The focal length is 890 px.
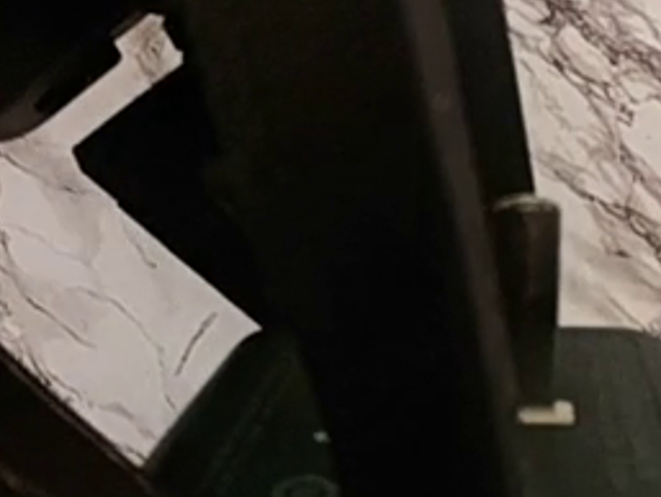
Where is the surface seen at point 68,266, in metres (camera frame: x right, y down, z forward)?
(-0.099, 0.006, 0.328)

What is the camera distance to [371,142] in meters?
0.041

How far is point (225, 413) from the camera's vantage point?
0.269 feet

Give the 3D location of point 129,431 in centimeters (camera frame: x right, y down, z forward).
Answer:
(-6.9, 6.2, 29.5)

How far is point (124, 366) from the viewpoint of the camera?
308 millimetres

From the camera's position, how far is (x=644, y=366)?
87 mm

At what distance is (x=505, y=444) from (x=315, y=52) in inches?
0.96

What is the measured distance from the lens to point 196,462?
7.4 cm

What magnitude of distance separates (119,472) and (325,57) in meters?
0.034

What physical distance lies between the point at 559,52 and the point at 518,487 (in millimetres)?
413

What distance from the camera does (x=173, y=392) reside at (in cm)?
30.6

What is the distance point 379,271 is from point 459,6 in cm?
7.8

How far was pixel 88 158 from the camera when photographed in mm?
133

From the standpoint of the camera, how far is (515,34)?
0.436 m

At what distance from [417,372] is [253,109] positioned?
16 mm

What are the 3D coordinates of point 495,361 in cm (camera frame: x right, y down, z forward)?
(0.9, 0.6, 4.8)

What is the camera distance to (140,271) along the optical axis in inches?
13.01
